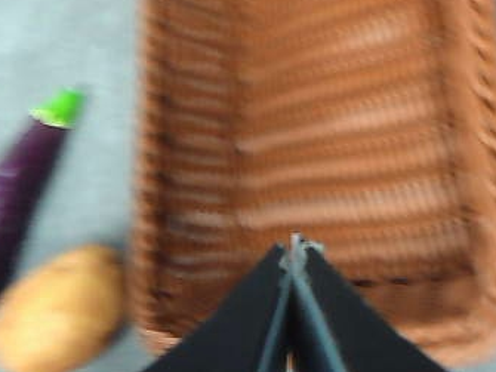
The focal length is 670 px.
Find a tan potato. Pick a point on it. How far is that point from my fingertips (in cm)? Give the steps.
Where the fingertips would meet: pixel (299, 258), depth ~ 13.4 cm
Tan potato: pixel (59, 316), depth ~ 36.0 cm
Ahead = object depth - fingertip depth = 36.0 - 13.4 = 22.6 cm
Right of the fingertips ~ -12.9 cm
Down from the fingertips ~ 7.4 cm
Distance = sqrt(ahead**2 + right**2 + down**2) = sqrt(22.6**2 + (-12.9)**2 + 7.4**2) = 27.1 cm
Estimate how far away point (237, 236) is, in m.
0.343
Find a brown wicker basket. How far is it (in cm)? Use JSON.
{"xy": [326, 88], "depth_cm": 34.7}
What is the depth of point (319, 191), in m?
0.333
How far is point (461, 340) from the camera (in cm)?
23.8
